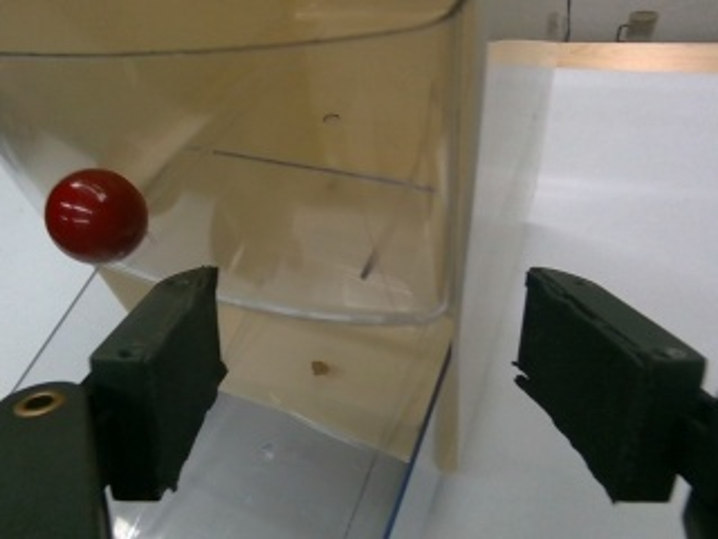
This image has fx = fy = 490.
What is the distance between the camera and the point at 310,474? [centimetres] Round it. About 19 centimetres.
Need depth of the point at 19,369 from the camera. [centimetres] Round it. It's roughly 25 centimetres from the lens.
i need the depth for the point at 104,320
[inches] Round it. Roughly 10 inches.
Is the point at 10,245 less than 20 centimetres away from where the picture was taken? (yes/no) No
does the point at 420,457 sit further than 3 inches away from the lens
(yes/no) Yes
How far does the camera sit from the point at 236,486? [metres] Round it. It's roughly 0.19 metres from the lens.
